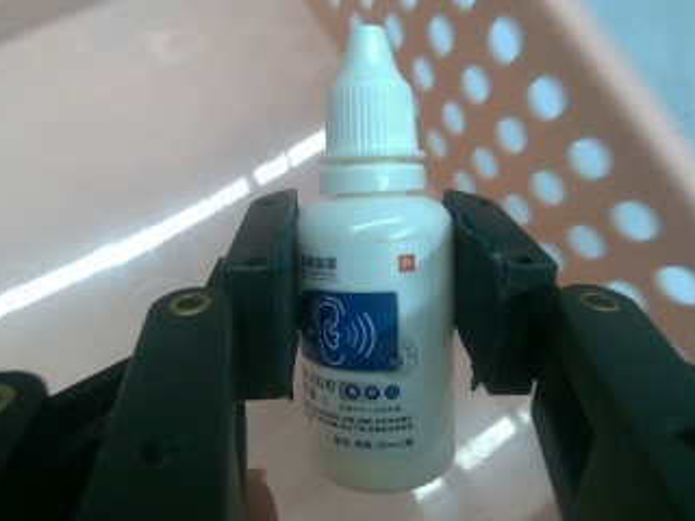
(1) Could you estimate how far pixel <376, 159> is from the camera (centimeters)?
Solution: 8.0 cm.
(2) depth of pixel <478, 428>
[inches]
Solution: 5.9 in.
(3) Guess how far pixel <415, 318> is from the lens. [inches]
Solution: 3.2 in.
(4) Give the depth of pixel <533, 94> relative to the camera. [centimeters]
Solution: 9.9 cm.
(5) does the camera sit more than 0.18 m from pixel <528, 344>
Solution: No.
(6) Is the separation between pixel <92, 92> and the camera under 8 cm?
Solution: No.
